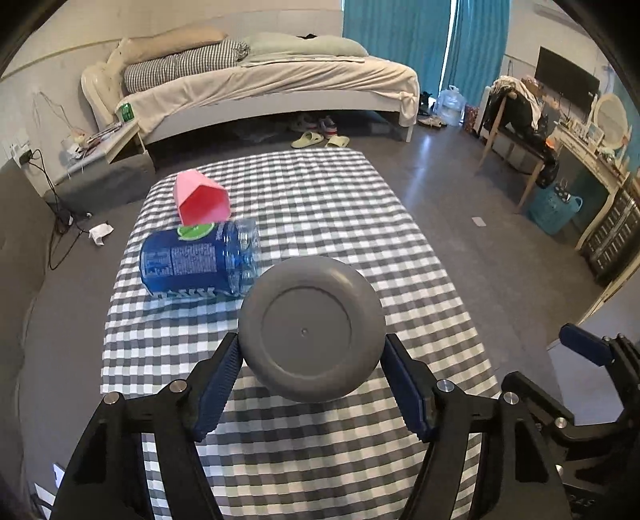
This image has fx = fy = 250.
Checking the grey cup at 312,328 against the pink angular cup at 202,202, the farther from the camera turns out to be the pink angular cup.
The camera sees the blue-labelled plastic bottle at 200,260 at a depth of nineteen centimetres.
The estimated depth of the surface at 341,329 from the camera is ten centimetres.
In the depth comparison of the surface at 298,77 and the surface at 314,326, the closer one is the surface at 314,326.
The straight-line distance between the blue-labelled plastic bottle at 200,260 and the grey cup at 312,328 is thirteen centimetres.
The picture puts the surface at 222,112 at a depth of one hundred fourteen centimetres.
